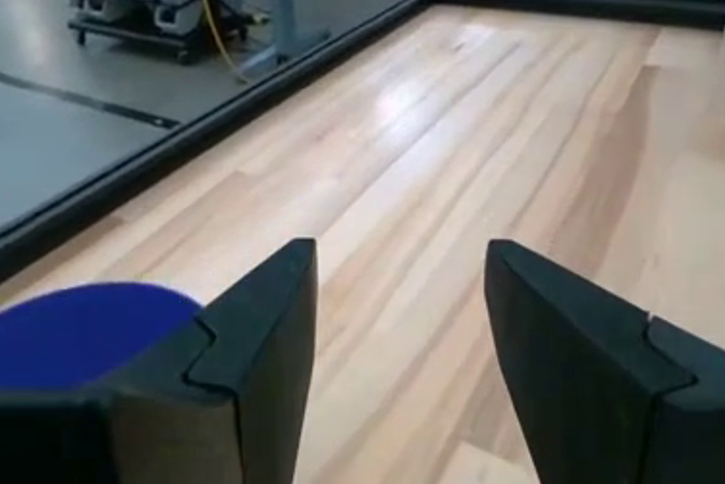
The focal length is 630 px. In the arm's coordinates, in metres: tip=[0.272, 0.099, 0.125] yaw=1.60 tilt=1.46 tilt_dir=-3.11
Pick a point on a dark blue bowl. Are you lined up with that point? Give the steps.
Dark blue bowl: pixel (43, 336)
Spot straight below the gripper: below the picture
Error right in the picture ~ -0.134 m
Error up in the picture ~ 0.100 m
Picture right, in the arm's axes = (cos(yaw), sin(yaw)) = (cos(1.60), sin(1.60)) = (-0.029, 1.000)
Picture up, in the arm's axes = (-sin(yaw), cos(yaw)) = (-1.000, -0.029)
Move = error right * picture right + error up * picture up = -0.134 * (-0.029, 1.000) + 0.100 * (-1.000, -0.029) = (-0.096, -0.137) m
Target = tip + move = (0.272, 0.099) + (-0.096, -0.137) = (0.176, -0.038) m
Length of the move = sqrt((-0.096)**2 + (-0.137)**2) = 0.167 m
Lined up (within 0.02 m)? 0.167 >= 0.02, so no
